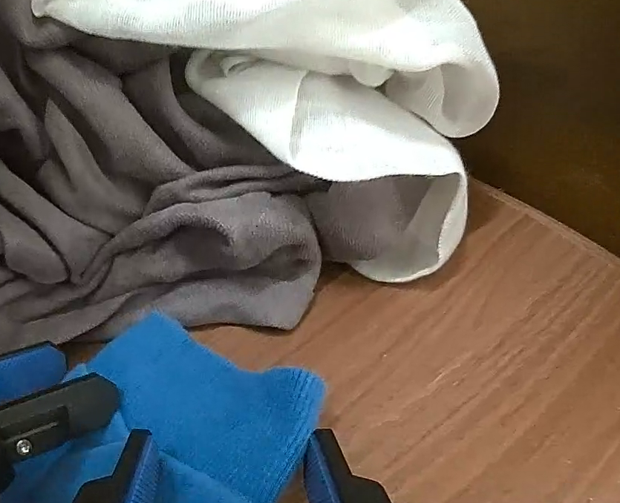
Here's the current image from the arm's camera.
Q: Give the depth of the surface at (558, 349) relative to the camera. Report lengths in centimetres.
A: Roughly 14 cm from the viewpoint.
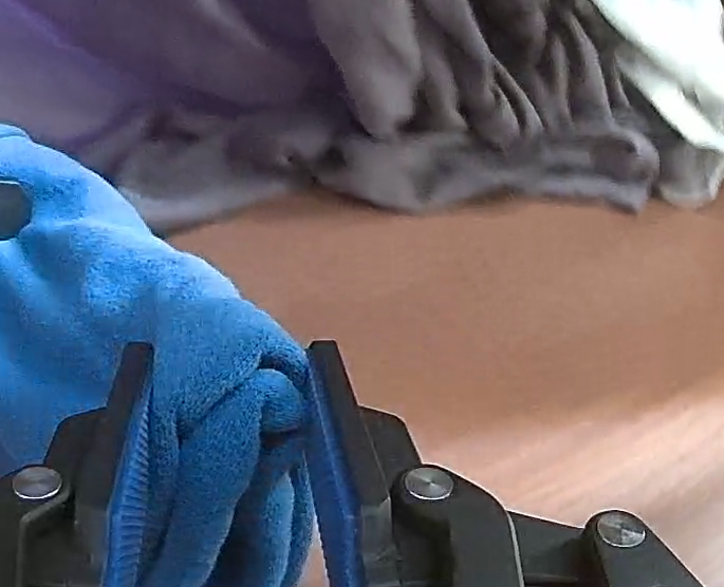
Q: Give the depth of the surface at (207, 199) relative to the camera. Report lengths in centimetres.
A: Roughly 41 cm from the viewpoint.
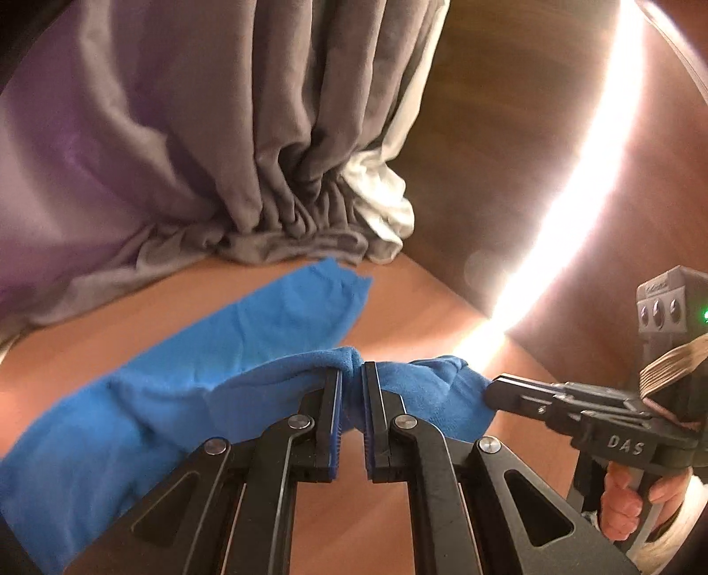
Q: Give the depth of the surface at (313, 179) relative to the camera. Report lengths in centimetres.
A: Roughly 35 cm from the viewpoint.
